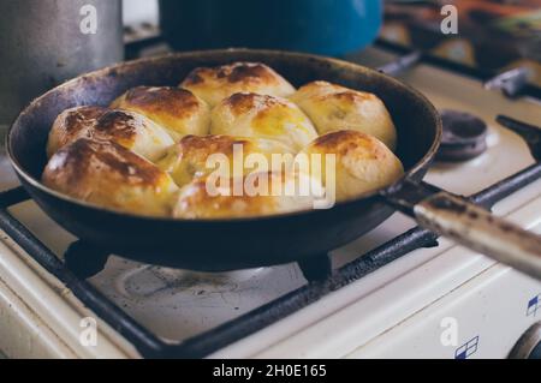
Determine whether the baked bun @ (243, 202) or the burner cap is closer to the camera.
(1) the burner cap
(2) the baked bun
2
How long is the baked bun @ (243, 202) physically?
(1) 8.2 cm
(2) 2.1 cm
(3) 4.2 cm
1
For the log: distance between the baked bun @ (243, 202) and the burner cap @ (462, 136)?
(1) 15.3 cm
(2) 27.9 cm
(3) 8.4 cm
2
